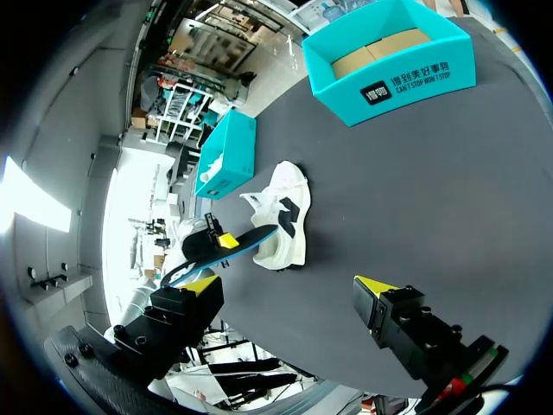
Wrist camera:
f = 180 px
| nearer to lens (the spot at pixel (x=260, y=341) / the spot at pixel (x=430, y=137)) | the spot at pixel (x=430, y=137) |
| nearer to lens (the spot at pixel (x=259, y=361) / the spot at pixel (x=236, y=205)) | the spot at pixel (x=236, y=205) |
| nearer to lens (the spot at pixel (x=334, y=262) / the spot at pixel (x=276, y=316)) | the spot at pixel (x=334, y=262) |
